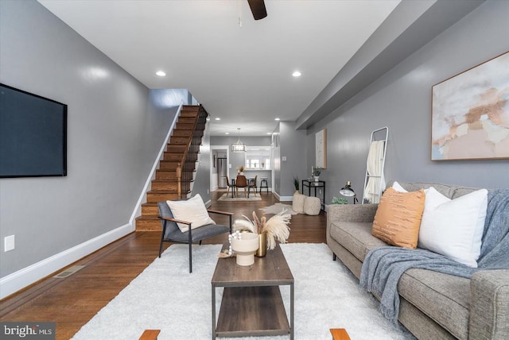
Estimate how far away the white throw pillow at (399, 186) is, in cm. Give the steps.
Edges: (394, 181), (406, 192)
Actual span ≈ 16.0 cm
Span in pixels = √((406 - 394)² + (192 - 181)²) = 16 px
Focal length ≈ 240 px
Depth = focal length × actual span / span in pixels = 240 × 16.0 / 16 = 240.0 cm
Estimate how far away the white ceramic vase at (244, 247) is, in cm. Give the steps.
Edges: (244, 231), (244, 266)
Actual span ≈ 23.6 cm
Span in pixels = 266 - 231 = 35 px
Depth = focal length × actual span / span in pixels = 240 × 23.6 / 35 = 161.8 cm
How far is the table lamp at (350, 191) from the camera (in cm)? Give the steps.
Edges: (346, 181), (356, 203)
Actual span ≈ 31.1 cm
Span in pixels = √((356 - 346)² + (203 - 181)²) = 24 px
Depth = focal length × actual span / span in pixels = 240 × 31.1 / 24 = 311.0 cm
